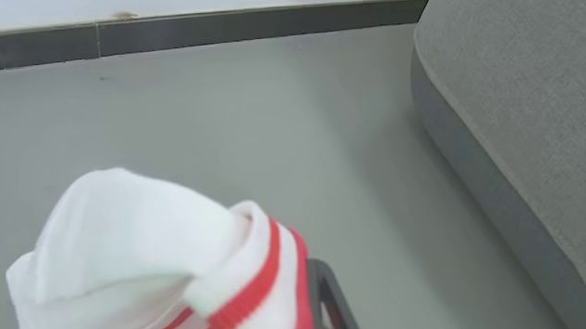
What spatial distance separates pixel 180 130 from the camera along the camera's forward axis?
0.544m

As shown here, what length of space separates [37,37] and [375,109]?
42.4cm

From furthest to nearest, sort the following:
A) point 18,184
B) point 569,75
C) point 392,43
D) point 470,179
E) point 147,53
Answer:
point 392,43
point 147,53
point 470,179
point 18,184
point 569,75

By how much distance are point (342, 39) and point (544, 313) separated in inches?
18.75

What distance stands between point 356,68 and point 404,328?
1.292 ft

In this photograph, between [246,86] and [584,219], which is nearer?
[584,219]

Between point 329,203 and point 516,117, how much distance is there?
212mm

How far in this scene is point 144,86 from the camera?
573mm

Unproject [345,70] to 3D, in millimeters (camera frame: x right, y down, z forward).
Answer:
(77, -137, 686)

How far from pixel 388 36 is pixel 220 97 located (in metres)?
0.325

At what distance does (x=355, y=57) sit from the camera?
2.325 ft

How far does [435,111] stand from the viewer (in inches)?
21.25

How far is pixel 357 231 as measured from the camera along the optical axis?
20.11 inches

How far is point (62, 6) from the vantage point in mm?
522

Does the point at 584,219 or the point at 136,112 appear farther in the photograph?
the point at 136,112

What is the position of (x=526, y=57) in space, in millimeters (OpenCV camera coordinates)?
(206, -95, 409)

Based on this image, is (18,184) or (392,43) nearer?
(18,184)

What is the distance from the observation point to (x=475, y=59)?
45.7 cm

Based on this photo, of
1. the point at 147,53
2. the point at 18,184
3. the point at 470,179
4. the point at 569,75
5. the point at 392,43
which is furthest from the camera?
the point at 392,43

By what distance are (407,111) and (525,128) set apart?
25.0 centimetres

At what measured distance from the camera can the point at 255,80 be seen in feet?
2.049

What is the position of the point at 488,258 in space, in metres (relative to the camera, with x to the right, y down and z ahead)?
(0.231, 0.111, 0.526)

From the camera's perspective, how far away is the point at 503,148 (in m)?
0.446
